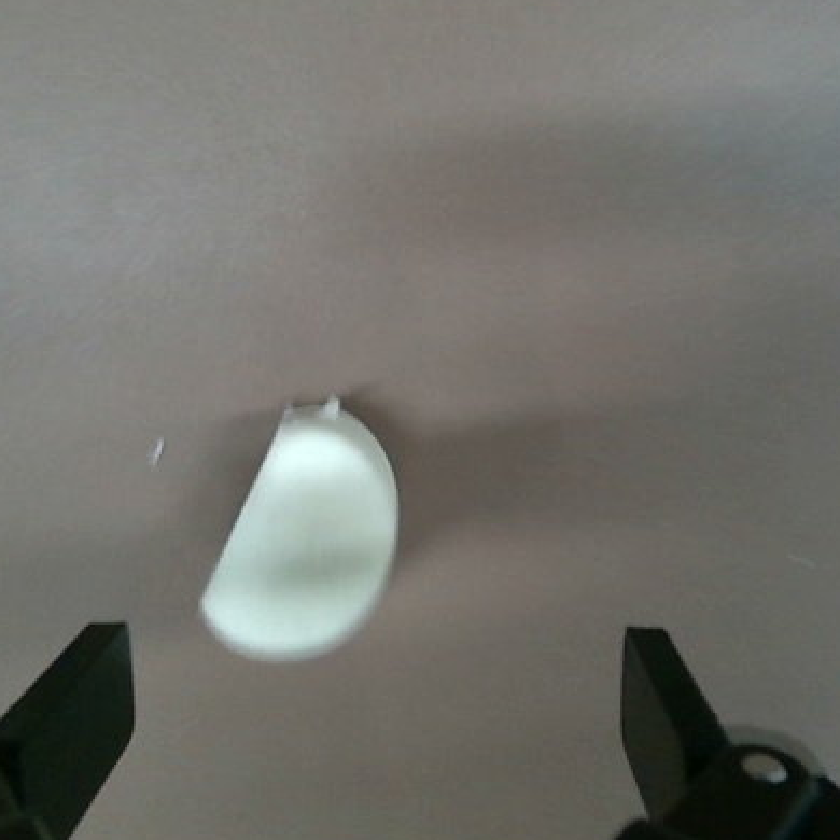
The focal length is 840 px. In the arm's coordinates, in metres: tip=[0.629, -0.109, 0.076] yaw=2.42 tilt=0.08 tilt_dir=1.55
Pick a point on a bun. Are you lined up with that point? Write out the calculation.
Bun: at (304, 546)
Where the gripper would land: (378, 566)
Error right in the image ~ -0.019 m
Error up in the image ~ 0.008 m
Image right, in the arm's axes = (cos(yaw), sin(yaw)) = (cos(2.42), sin(2.42)) = (-0.751, 0.661)
Image up, in the arm's axes = (-sin(yaw), cos(yaw)) = (-0.661, -0.751)
Move = error right * image right + error up * image up = -0.019 * (-0.751, 0.661) + 0.008 * (-0.661, -0.751) = (0.009, -0.019) m
Target = tip + move = (0.629, -0.109) + (0.009, -0.019) = (0.638, -0.128) m
Distance to move = sqrt(0.009**2 + (-0.019)**2) = 0.021 m
Lined up (within 0.02 m)? 0.021 >= 0.02, so no
